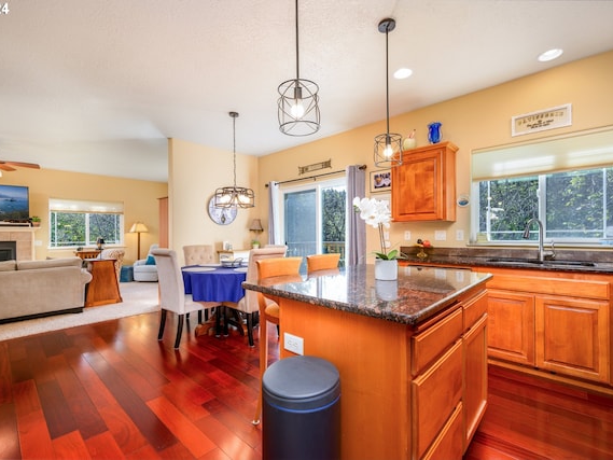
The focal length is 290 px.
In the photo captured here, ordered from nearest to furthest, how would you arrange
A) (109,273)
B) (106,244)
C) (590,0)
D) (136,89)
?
(590,0), (136,89), (109,273), (106,244)

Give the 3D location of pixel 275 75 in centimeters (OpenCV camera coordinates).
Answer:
(-32, -158, 294)

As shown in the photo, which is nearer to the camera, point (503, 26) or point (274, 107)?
point (503, 26)

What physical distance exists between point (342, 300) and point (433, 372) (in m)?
0.45

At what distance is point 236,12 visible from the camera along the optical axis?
6.84 ft

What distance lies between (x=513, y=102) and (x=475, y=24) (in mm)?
1220

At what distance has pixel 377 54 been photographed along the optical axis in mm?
2588

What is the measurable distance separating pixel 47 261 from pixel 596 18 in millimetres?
6538

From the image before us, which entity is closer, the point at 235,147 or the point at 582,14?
the point at 582,14

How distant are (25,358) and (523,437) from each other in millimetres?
4140

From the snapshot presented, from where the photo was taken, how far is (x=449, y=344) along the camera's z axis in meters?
1.29

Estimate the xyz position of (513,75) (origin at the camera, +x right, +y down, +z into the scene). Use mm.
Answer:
(2108, -1571, 2936)

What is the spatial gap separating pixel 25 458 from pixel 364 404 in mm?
1869

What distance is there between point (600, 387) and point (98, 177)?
991cm

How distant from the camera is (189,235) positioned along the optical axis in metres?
5.01

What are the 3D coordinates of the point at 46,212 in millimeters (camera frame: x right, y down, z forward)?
(-6330, -419, 6936)

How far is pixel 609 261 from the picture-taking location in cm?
250

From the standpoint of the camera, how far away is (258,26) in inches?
87.7

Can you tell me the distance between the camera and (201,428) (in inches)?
70.2

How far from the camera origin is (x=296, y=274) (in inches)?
84.5

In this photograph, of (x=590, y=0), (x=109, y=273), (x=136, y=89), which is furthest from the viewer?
(x=109, y=273)

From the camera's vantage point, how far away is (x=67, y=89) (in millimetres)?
3180

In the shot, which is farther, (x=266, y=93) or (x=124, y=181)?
(x=124, y=181)
